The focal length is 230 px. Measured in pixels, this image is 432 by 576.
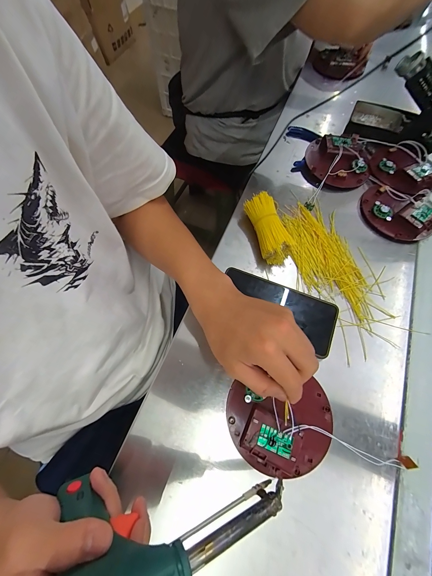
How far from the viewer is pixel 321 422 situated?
272 mm

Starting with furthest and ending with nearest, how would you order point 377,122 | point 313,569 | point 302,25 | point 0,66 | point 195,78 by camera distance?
point 195,78
point 377,122
point 302,25
point 313,569
point 0,66

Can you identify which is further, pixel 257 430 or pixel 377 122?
pixel 377 122

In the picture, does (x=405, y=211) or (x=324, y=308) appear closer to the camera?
(x=324, y=308)

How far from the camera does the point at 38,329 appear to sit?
0.204 metres

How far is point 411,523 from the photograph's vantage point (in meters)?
0.242

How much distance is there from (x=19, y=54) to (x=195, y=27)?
55.6cm

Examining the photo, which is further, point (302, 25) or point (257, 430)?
point (302, 25)

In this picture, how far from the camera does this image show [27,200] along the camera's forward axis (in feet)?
0.530

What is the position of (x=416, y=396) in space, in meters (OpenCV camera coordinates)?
(0.249, 0.135, 0.289)

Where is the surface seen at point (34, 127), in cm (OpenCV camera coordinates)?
(-12.3, -10.9, 15.8)

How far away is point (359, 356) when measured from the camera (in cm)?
30.5

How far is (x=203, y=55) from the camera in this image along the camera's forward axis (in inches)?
20.32

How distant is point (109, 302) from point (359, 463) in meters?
0.341

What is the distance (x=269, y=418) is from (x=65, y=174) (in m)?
0.305

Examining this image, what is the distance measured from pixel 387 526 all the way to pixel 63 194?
0.449 m

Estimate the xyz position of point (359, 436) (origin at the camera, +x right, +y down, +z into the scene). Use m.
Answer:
(0.167, 0.173, 0.271)

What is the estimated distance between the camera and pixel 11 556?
0.503ft

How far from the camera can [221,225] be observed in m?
1.458

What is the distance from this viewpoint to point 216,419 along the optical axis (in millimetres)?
678

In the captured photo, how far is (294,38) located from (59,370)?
71.0 centimetres

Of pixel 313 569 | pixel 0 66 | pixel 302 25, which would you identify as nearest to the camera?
pixel 0 66
